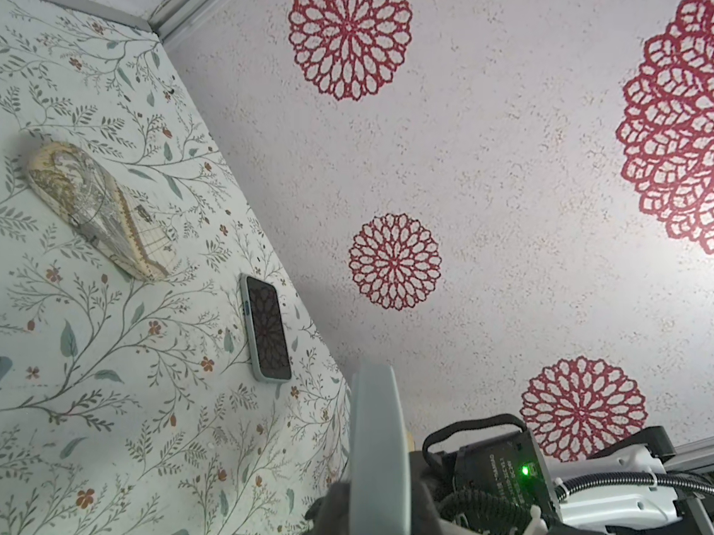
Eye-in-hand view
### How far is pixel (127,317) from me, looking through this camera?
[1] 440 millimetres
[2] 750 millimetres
1

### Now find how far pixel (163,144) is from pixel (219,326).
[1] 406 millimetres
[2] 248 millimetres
2

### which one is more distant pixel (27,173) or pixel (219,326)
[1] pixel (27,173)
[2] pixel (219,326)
2

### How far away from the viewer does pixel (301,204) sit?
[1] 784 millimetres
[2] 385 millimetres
1

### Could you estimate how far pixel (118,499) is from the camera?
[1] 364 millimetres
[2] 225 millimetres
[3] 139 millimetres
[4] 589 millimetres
1

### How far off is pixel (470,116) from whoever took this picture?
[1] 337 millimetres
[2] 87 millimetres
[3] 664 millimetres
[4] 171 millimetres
3

